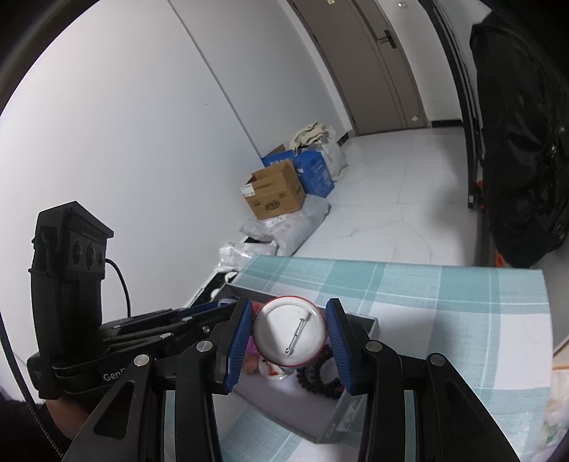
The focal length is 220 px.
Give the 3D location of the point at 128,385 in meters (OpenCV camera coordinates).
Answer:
(-0.055, 0.047, 0.048)

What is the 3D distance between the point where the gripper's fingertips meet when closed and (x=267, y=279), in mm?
196

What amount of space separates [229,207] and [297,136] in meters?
0.645

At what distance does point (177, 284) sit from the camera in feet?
3.061

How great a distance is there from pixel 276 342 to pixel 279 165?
107.4cm

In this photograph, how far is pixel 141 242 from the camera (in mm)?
788

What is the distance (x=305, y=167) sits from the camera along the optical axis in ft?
3.827

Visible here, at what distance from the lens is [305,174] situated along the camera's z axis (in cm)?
117.4

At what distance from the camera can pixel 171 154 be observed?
0.844 meters

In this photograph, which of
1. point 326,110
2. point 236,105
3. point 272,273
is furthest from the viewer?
point 326,110

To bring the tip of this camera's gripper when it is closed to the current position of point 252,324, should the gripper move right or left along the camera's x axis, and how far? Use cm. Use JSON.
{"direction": "left", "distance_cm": 2.2}

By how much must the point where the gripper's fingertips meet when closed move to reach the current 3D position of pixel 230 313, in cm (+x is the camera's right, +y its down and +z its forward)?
(-4.1, 0.9, 1.1)

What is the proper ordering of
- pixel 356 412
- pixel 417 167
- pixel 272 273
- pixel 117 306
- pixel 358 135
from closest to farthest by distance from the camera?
pixel 356 412 < pixel 272 273 < pixel 117 306 < pixel 417 167 < pixel 358 135

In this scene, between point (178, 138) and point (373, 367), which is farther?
point (178, 138)

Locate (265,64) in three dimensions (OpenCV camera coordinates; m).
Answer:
(-0.179, -1.349, 1.198)

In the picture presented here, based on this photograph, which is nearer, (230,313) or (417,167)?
(230,313)

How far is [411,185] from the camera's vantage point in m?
1.063

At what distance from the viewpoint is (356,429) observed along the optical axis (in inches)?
4.92

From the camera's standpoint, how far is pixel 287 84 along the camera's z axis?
140.1 centimetres

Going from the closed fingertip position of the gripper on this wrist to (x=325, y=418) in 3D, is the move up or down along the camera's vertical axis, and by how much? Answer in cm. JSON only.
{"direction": "down", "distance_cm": 10.7}

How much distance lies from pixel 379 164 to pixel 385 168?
97 mm

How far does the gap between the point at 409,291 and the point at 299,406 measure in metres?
0.160

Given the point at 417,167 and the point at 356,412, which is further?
the point at 417,167

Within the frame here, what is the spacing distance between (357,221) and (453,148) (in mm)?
1073

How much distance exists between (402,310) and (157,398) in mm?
214

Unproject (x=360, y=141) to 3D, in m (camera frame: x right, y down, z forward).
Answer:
(0.715, -1.071, 1.978)

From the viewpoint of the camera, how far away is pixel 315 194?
49.76 inches
